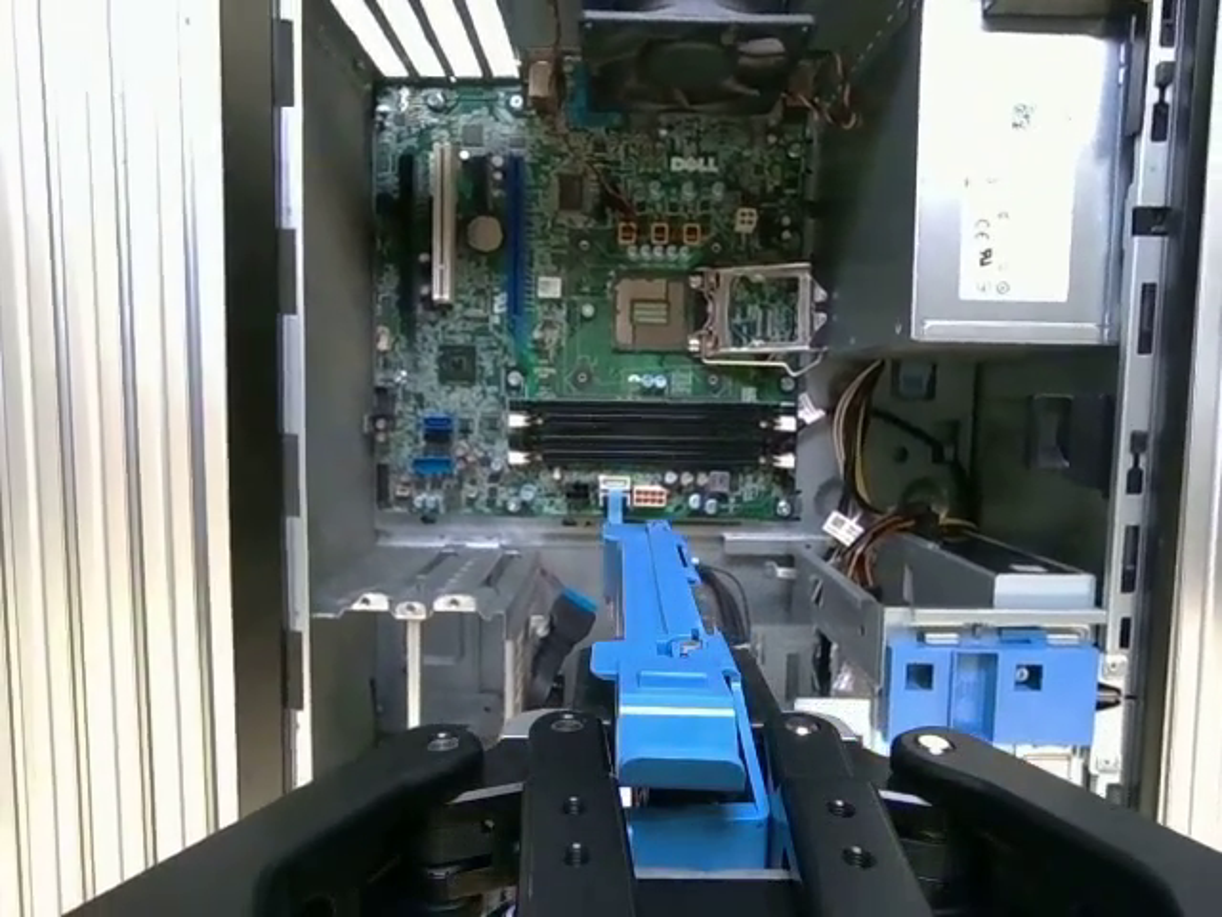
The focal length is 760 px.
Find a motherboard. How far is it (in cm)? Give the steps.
Pixel: (596, 325)
Edge pixels: (377, 290), (818, 290)
Size in pixels = 818 - 377 = 441 px
True size ≈ 24.7 cm
Distance from the camera = focal length × true size / size in pixels = 760 × 24.7 / 441 = 42.6 cm
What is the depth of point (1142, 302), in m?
0.284
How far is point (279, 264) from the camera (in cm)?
28.0
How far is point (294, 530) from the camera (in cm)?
29.0
